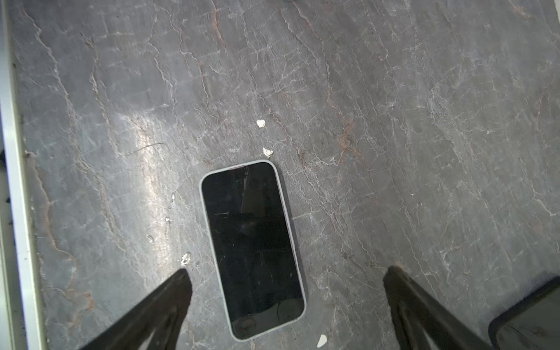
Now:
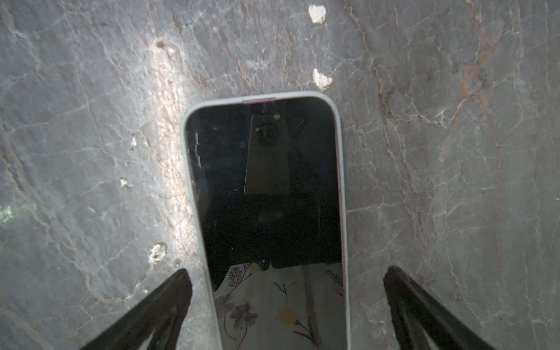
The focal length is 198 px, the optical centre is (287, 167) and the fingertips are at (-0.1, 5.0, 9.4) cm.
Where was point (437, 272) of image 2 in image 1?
[354, 248]
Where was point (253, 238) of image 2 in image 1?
[240, 239]
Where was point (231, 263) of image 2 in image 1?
[229, 258]
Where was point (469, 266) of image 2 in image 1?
[372, 242]
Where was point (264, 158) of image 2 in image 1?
[250, 193]
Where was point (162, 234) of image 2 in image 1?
[188, 247]
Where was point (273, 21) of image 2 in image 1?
[240, 130]
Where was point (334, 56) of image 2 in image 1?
[272, 140]
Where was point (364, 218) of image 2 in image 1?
[302, 221]
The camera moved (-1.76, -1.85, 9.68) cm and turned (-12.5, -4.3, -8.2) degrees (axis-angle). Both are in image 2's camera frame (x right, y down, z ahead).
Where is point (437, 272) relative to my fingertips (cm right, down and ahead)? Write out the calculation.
Same point in image 1: (354, 248)
Lens distortion: small
Corrected for the turn = (354, 248) rotated by (12.5, 4.3, 8.2) degrees = (357, 212)
Shift in x = 357 - 437 = -80 px
Pixels from centre = 357 - 287 = 70 px
Depth = (focal length * move right - pixels from centre * move ahead) / shift = (198 * (-1.76) - 70 * 9.68) / (-80) = (-348.48 - 677.6) / (-80) = -1026.08 / (-80) = 12.8 cm
Right of the camera ≈ 9.7 cm
Down from the camera ≈ 6.4 cm
From the fingertips = (right, down, depth) - fingertips = (9.7, 6.4, 12.8) - (-0.1, 5.0, 9.4) = (9.8, 1.4, 3.4) cm
If I closed now, would that point be between the fingertips? no
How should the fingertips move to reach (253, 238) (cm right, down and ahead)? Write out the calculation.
Same point in image 1: (240, 239)
Lens distortion: small, but non-square pixels can throw off triangulation
Depth ≈ 10.9 cm
Right of the camera ≈ -1.8 cm
Down from the camera ≈ 3.6 cm
From the fingertips = (right, down, depth) - fingertips = (-1.8, 3.6, 10.9) - (-0.1, 5.0, 9.4) = (-1.7, -1.4, 1.5) cm
If I closed now, would that point be between the fingertips? no
